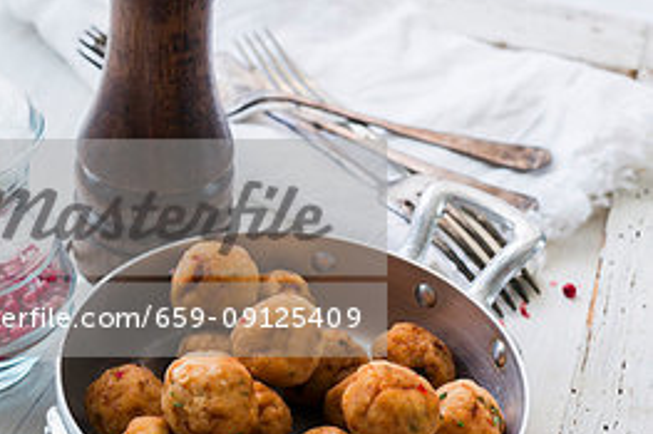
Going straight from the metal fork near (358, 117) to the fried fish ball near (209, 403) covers two hundred seventy-five millimetres.
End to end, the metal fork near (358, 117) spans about two hundred twenty-four millimetres.
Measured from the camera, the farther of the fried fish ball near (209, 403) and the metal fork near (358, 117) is the metal fork.
